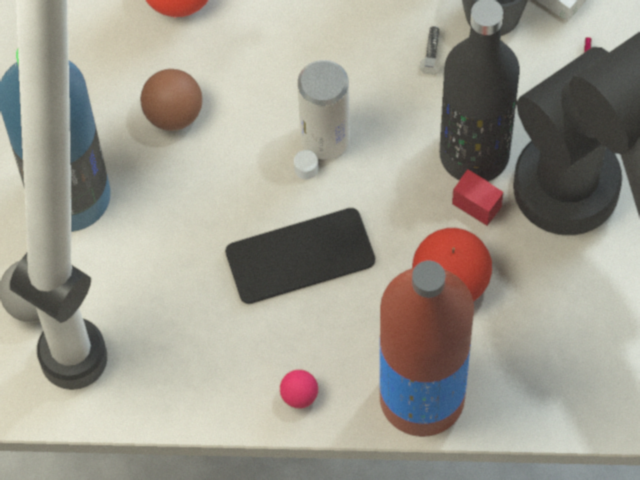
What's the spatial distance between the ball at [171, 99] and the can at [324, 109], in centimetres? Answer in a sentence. My estimate is 18 cm.
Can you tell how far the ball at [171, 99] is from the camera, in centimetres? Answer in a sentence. It's roughly 251 cm from the lens.
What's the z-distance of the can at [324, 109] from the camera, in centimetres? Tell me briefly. 244 cm or so.
